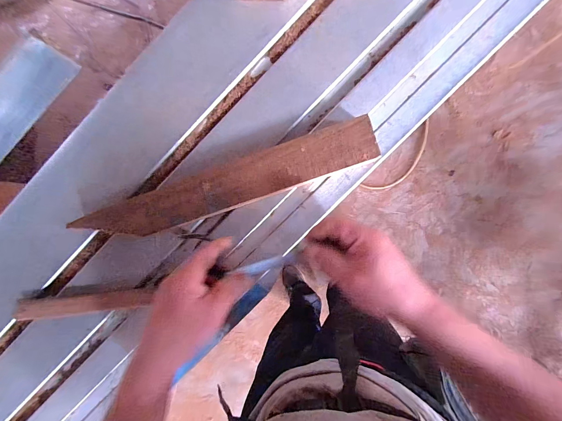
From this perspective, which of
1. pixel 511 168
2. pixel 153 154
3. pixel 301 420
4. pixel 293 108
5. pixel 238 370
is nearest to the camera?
pixel 301 420

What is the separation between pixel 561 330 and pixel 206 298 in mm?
1566

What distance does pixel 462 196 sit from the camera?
1.10m

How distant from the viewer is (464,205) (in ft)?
3.64

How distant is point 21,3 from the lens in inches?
57.47

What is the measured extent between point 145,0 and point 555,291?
2209mm

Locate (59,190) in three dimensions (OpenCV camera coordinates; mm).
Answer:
(-368, -33, 455)

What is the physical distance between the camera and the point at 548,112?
1120 millimetres

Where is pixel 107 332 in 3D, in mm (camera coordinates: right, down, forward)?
(-279, 196, 440)

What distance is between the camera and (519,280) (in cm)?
107.8

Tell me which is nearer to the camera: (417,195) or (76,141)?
(76,141)

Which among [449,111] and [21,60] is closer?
[21,60]

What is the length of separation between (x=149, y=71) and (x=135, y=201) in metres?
0.21

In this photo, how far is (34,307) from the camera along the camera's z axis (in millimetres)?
443

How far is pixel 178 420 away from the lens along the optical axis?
1174 millimetres

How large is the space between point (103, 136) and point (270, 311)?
1.05m

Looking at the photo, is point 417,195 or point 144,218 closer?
point 144,218

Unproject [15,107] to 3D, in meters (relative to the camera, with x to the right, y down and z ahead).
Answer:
(-0.399, -0.154, 0.412)

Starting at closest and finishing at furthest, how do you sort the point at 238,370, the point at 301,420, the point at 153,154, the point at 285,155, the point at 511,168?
1. the point at 301,420
2. the point at 285,155
3. the point at 153,154
4. the point at 511,168
5. the point at 238,370

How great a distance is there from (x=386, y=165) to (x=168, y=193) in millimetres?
1061

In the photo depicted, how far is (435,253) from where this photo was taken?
116.3 centimetres

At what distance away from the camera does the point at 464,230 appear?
3.675ft

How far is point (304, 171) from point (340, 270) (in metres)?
0.14
